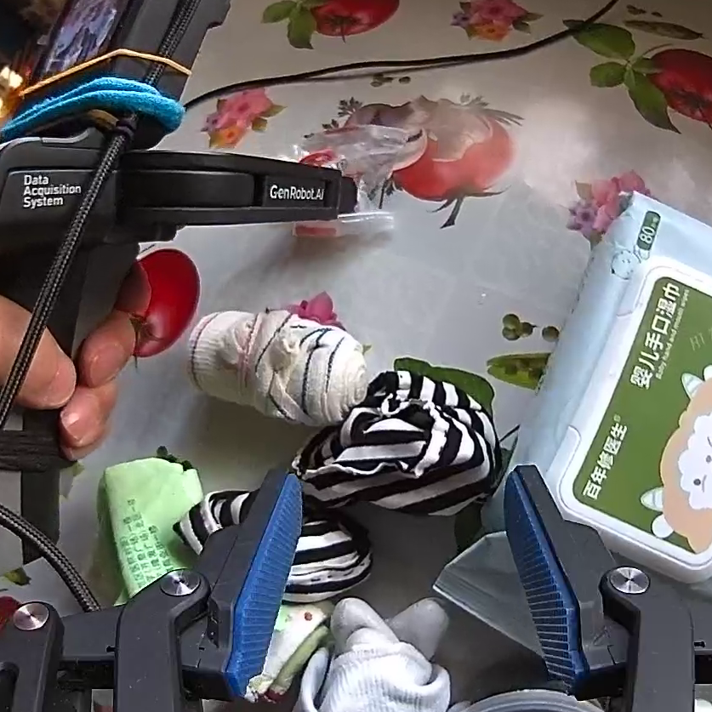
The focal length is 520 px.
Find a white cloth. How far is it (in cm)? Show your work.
Position in the image: (279, 363)
Edge pixels: (262, 413), (294, 315)
Size in the image = √((294 - 262)² + (413 - 315)²) = 103 px
True size ≈ 4.4 cm
Distance = focal length × true size / size in the image = 520 × 4.4 / 103 = 22.2 cm
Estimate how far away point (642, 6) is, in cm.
28.1
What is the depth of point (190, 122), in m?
0.32
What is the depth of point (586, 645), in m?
0.07
